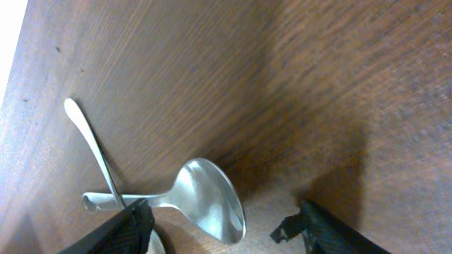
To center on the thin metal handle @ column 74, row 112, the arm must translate left.
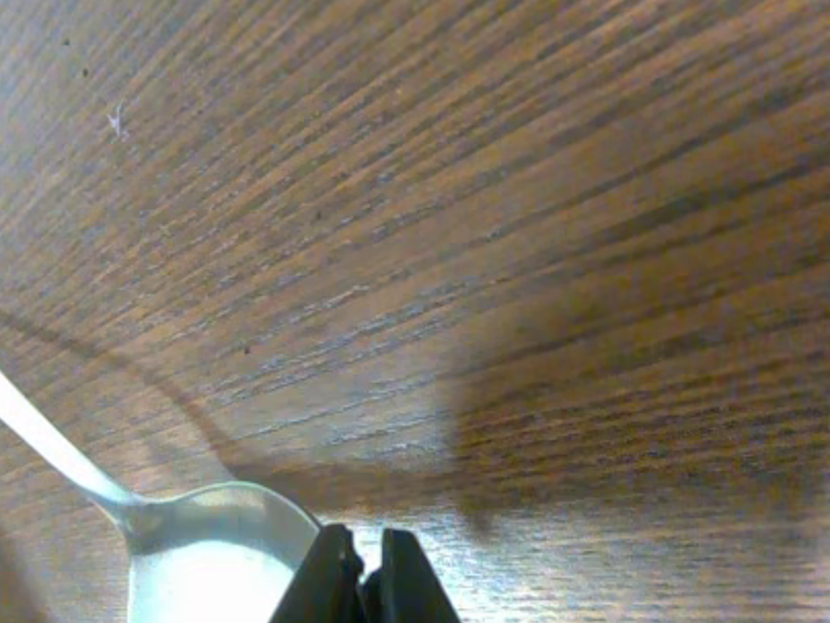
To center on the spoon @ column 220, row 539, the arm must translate left.
